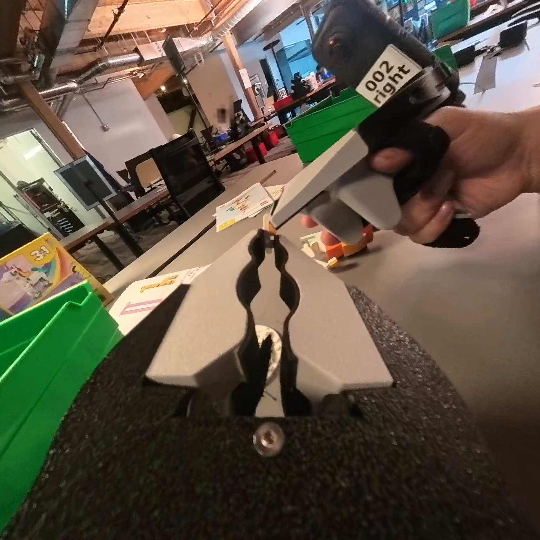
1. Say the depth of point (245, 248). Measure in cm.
11.5 centimetres
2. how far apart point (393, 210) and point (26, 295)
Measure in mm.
475 millimetres
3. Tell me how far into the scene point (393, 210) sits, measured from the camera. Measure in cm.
15.0 centimetres
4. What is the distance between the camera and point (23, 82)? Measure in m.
3.541 metres
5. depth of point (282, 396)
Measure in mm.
174 millimetres
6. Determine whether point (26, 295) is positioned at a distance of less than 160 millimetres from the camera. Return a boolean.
False
